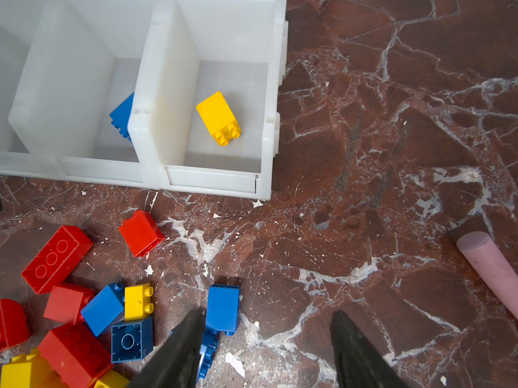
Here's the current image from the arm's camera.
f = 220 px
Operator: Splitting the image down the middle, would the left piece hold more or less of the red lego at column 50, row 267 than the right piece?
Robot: more
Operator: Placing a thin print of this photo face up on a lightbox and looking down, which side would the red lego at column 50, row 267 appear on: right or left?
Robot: left
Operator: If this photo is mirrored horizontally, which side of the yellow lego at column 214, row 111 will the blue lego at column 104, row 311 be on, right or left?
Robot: right
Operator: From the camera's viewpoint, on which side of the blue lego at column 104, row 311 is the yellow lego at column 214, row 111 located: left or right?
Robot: right
